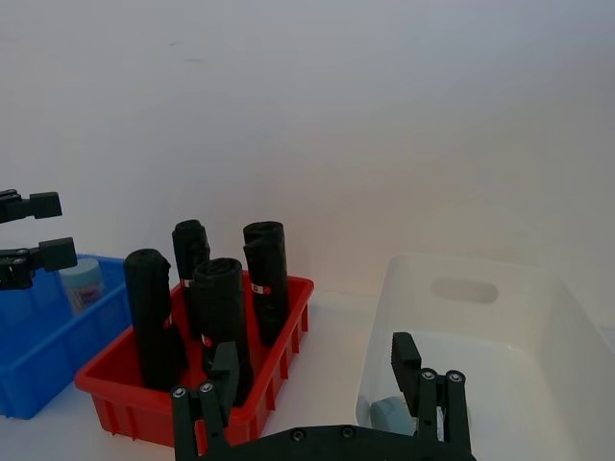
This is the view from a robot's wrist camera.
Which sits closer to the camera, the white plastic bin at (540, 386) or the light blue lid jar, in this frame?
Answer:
The white plastic bin
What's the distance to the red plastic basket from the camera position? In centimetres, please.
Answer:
38.2 cm
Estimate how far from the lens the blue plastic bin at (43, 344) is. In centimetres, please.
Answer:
39.3 cm
